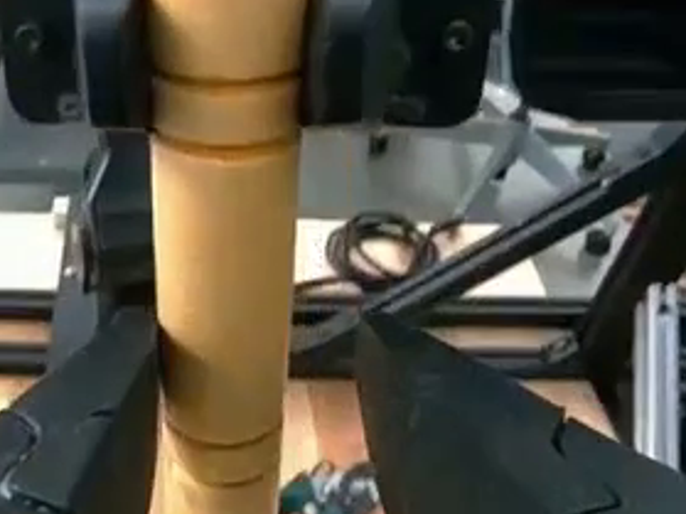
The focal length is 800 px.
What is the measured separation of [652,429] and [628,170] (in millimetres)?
199

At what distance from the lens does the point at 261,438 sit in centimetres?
11.0

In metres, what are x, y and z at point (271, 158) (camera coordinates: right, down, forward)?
(-0.008, -0.011, 0.088)

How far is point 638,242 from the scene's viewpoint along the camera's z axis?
0.591 m

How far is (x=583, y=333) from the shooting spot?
66.3cm

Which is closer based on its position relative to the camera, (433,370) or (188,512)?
(433,370)

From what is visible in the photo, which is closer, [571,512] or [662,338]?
[571,512]

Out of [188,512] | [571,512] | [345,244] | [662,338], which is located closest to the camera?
[571,512]

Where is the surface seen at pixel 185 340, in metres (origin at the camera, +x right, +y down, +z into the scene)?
(-0.020, 0.011, 0.099)

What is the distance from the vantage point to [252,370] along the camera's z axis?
10.2 cm

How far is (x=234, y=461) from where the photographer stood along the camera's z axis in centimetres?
10.9

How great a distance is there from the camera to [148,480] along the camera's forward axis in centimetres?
9.2

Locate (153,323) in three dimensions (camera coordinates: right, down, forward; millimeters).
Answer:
(-24, 8, 99)

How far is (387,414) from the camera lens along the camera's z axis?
3.77 inches

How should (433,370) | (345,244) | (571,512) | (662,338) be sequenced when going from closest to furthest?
(571,512), (433,370), (662,338), (345,244)

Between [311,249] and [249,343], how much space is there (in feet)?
2.092

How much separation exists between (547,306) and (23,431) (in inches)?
26.46

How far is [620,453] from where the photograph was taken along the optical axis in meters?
0.073

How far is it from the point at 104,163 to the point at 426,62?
38.6 cm

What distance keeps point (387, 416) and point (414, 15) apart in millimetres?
72

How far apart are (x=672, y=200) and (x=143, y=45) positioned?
53.1 centimetres

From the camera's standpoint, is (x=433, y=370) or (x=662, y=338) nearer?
(x=433, y=370)

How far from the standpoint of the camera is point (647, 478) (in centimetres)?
6.8
